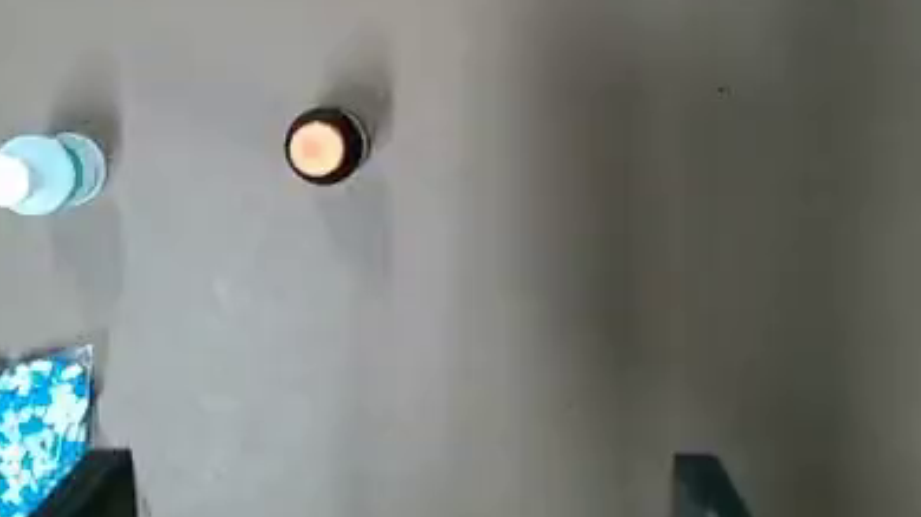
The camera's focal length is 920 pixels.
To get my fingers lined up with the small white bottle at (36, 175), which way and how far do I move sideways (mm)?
left by 229
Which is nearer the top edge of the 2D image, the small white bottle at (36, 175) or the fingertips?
the small white bottle at (36, 175)
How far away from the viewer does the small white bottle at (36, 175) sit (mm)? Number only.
503
